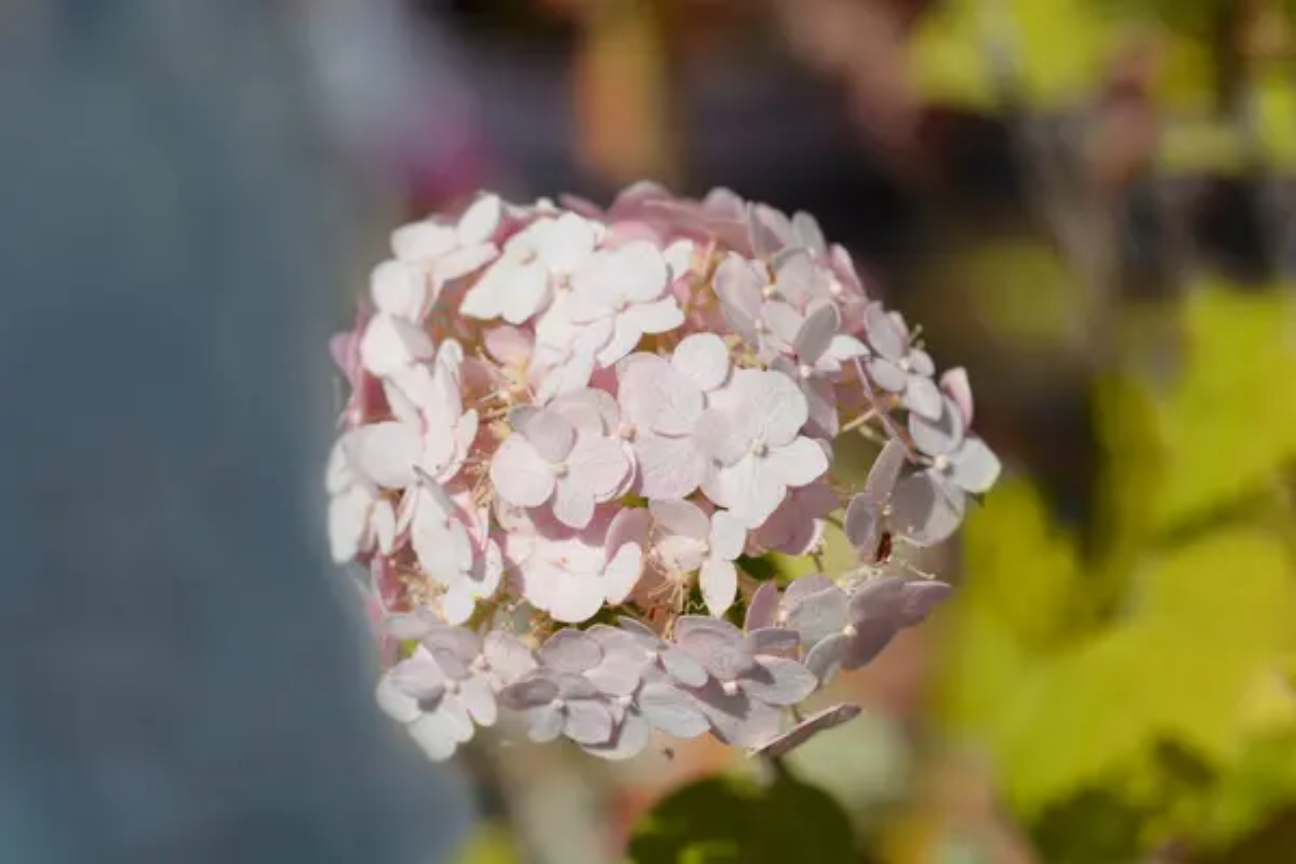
need width of the pale pink petal at (748, 491)
(A) 1.8 inches
(B) 1.0 inches
(C) 0.5 inches
C
How far is the dense flower ball at (631, 469) located from the pale pink petal at (748, 491)?
0.9 inches
Would you mind estimating how wide the dense flower ball at (631, 469) is?
(A) 2.5 inches
(B) 4.9 inches
B
What distance is the dense flower ball at (631, 469) from the camera at?
(A) 16.2 inches
(B) 8.5 inches
A
